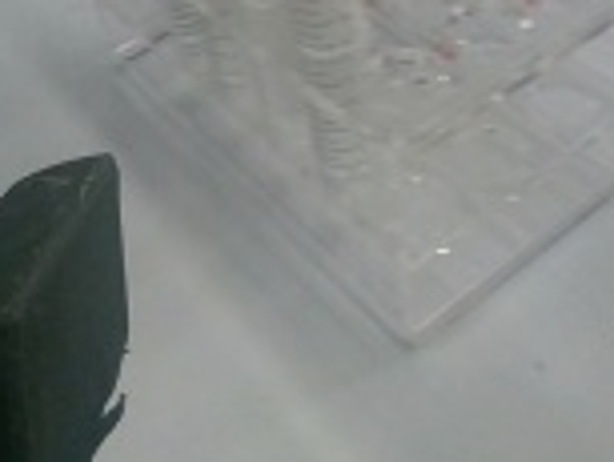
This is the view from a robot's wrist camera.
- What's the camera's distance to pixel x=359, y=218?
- Close to 0.225 metres.
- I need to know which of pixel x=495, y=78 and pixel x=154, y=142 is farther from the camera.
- Pixel x=154, y=142 is more distant.
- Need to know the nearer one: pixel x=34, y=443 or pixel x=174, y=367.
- Pixel x=34, y=443 is in front.
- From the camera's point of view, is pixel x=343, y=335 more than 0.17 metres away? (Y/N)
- Y.
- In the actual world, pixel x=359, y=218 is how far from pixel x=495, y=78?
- Best guess: 0.064 metres.
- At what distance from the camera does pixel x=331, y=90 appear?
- About 0.186 metres.
